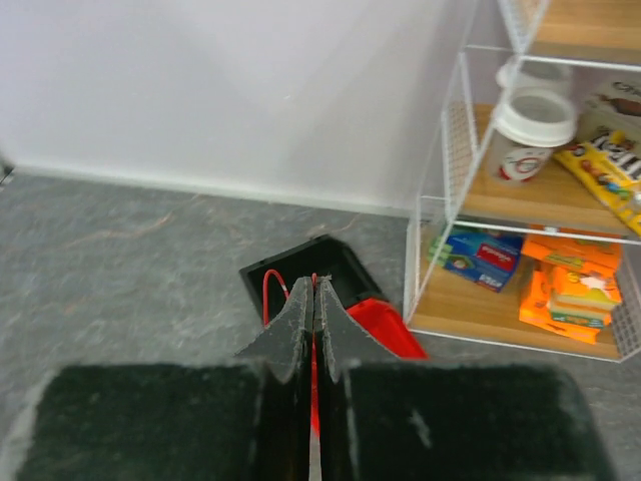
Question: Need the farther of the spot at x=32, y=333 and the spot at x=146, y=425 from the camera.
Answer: The spot at x=32, y=333.

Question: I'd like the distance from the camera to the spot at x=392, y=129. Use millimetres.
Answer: 608 mm.

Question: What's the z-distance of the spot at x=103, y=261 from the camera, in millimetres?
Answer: 641 mm.

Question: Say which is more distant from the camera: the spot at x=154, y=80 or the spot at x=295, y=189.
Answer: The spot at x=295, y=189.

